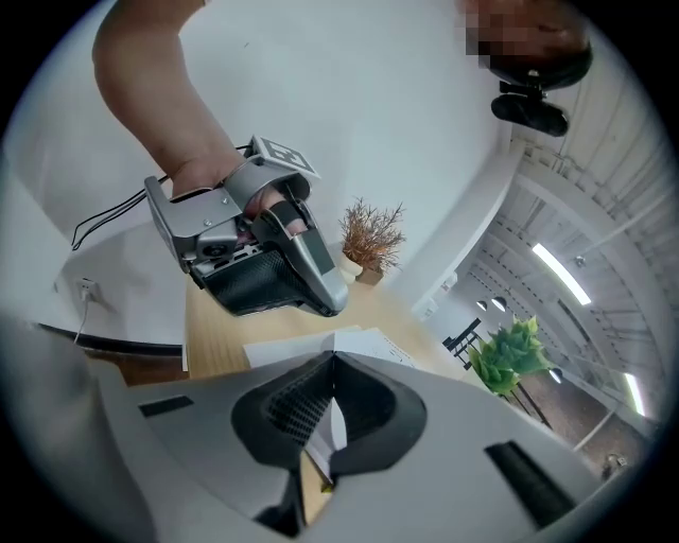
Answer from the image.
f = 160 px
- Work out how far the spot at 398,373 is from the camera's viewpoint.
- 0.077 m.
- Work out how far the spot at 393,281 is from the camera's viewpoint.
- 1.404 m.
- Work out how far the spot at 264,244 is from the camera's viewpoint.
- 0.127 m.
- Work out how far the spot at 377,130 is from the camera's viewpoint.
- 0.418 m.
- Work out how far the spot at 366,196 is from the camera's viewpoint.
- 0.620 m.
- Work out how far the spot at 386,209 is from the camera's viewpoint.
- 0.739 m.
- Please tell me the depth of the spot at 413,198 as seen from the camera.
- 0.783 m.
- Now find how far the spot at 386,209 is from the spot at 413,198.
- 0.199 m.
